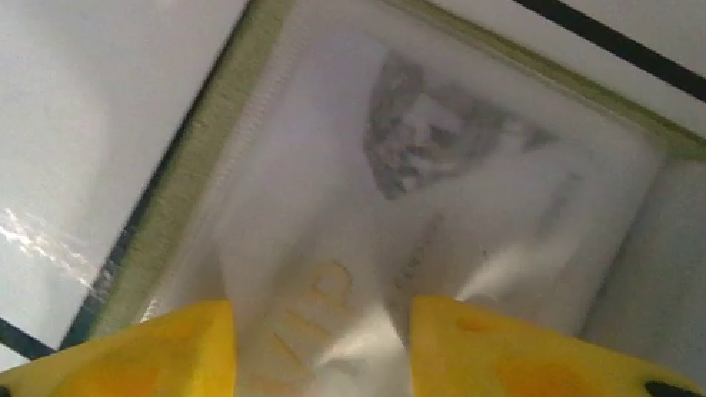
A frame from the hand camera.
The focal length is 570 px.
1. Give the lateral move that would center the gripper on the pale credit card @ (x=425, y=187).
Right 18 millimetres
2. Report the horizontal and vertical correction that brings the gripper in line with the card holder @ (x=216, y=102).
Left 18 millimetres, then up 31 millimetres
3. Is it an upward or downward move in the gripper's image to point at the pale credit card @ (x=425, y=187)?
Up
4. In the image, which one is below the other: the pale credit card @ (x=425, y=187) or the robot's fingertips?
The robot's fingertips
